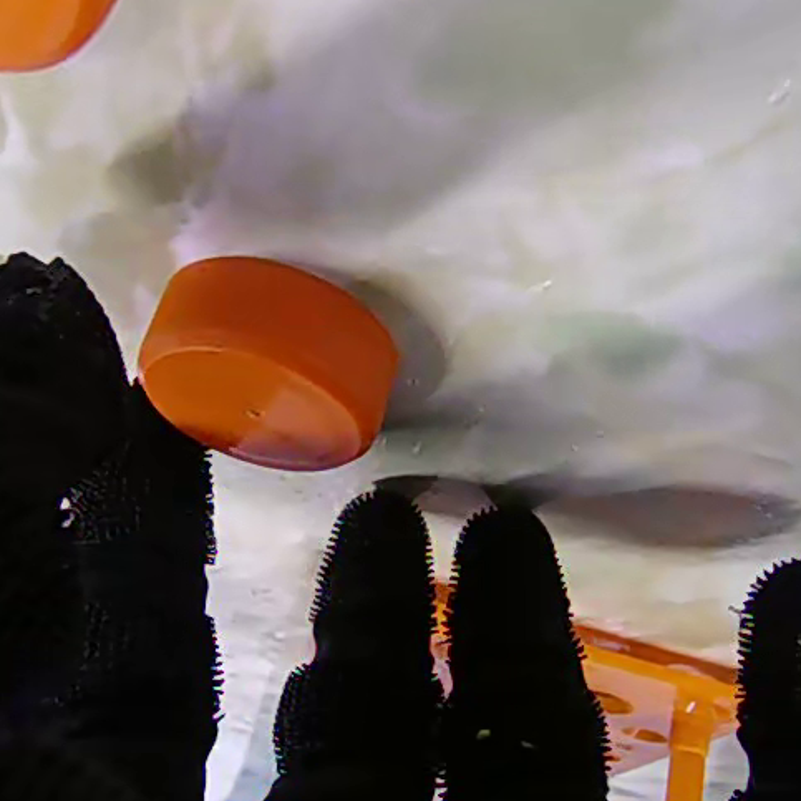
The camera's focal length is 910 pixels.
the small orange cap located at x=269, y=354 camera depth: 4.4 inches
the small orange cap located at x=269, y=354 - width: 1.3 inches
